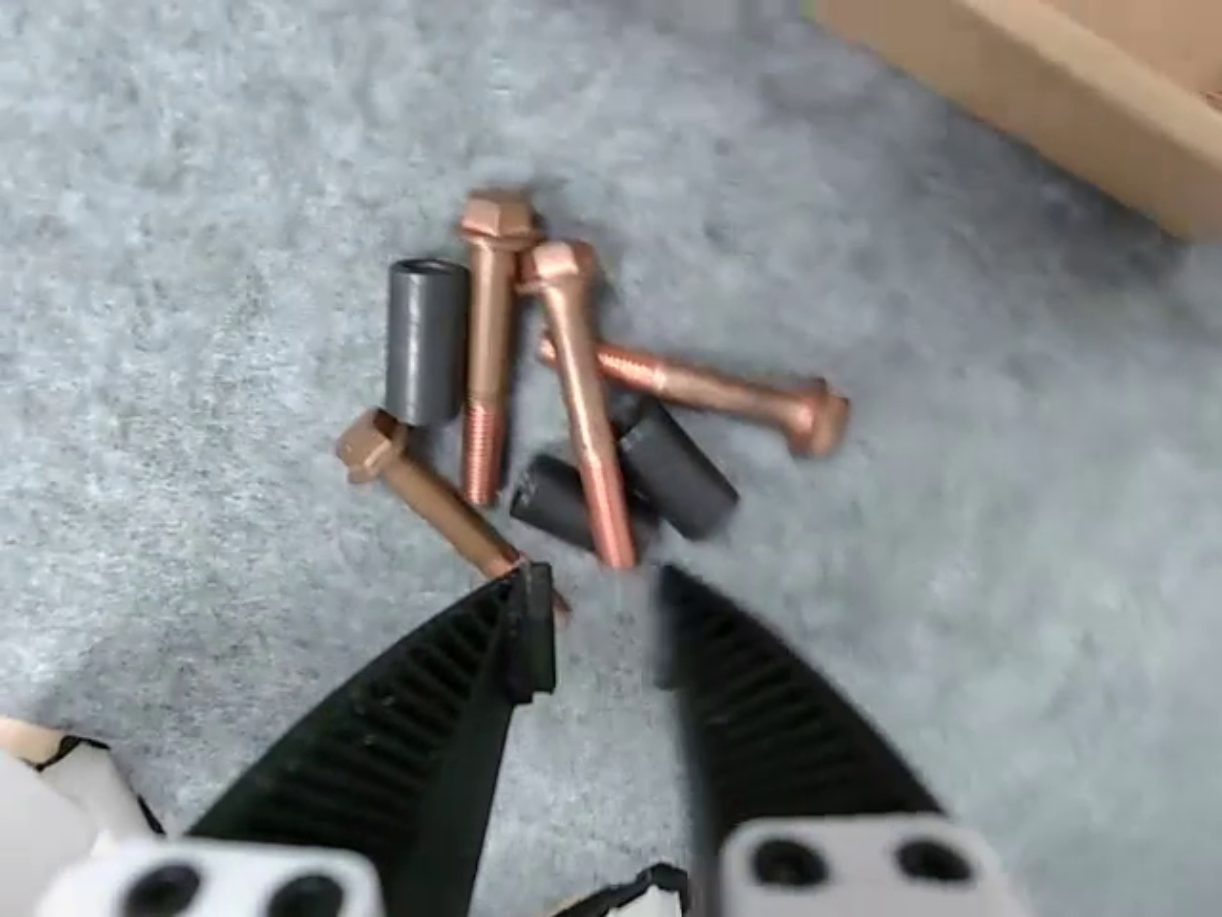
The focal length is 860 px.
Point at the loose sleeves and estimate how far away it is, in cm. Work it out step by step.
Pixel: (424, 342)
Edges: (422, 427), (430, 259)
Size in pixels = sqrt((430 - 422)^2 + (427 - 259)^2) = 168 px
Physical size: about 3.7 cm
Depth = focal length * physical size / size in pixels = 860 * 3.7 / 168 = 18.9 cm
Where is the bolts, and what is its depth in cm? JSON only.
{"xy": [587, 402], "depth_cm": 19.4}
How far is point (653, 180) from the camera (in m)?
0.192
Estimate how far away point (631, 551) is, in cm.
20.7
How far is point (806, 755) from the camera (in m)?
0.090
